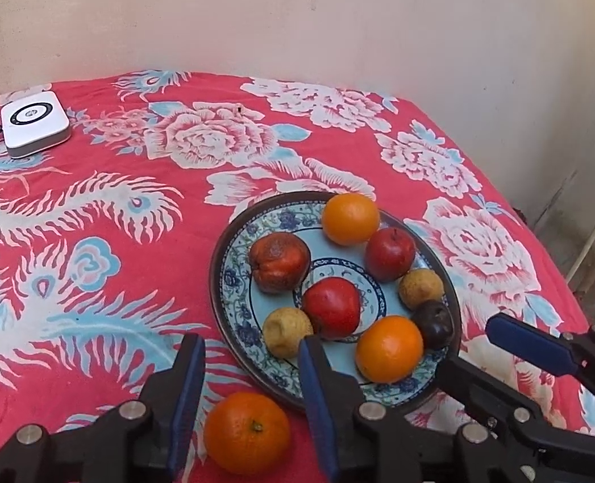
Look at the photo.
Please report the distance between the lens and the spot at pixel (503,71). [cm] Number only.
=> 48.1
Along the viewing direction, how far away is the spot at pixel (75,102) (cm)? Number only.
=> 27.7
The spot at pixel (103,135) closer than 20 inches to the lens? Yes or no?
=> yes
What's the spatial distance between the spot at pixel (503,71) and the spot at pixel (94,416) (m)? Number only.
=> 0.692
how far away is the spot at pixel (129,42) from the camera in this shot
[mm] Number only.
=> 299
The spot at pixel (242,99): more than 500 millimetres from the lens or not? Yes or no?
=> no
